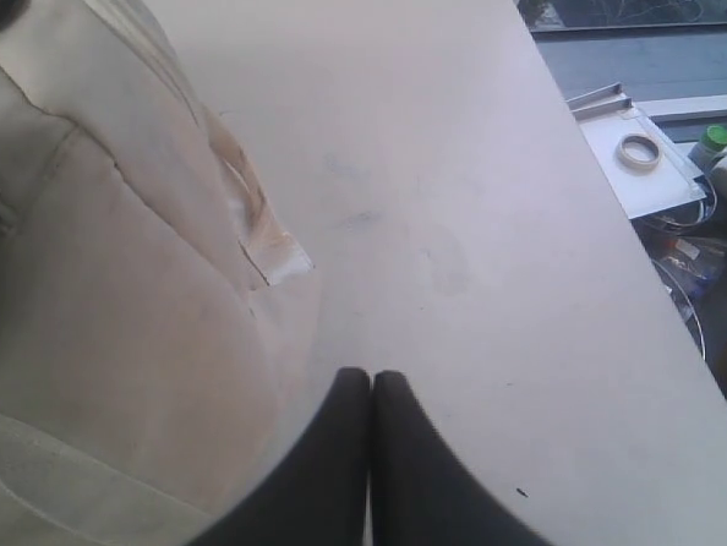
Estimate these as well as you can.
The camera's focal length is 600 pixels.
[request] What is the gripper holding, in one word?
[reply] Nothing
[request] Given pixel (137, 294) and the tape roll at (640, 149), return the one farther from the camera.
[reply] The tape roll at (640, 149).
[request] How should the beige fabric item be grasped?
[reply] Pinch a loose fold or edge of the fabric and lift it gently.
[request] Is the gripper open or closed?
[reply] The gripper is closed, with its fingers together.
